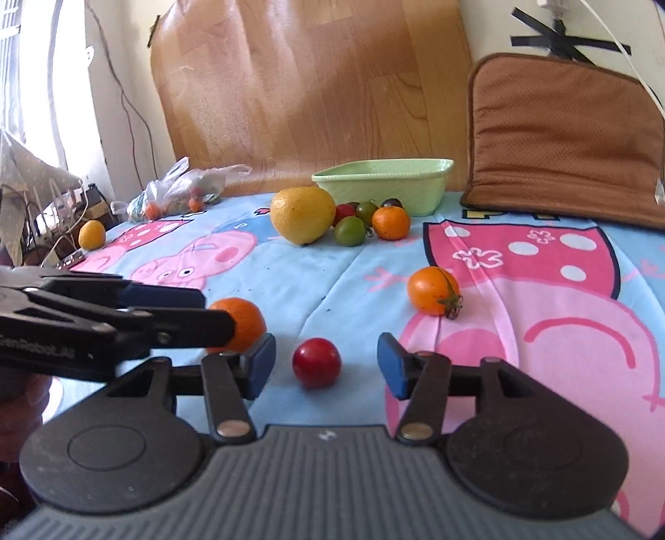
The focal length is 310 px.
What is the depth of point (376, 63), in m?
0.423
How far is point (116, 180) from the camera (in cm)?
74.0
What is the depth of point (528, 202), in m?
0.301
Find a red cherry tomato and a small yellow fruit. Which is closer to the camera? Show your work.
Red cherry tomato: pixel (317, 362), depth ≈ 14.1 cm
Small yellow fruit: pixel (93, 233), depth ≈ 49.5 cm
Depths: 14.1 < 49.5
Closer to the camera: red cherry tomato
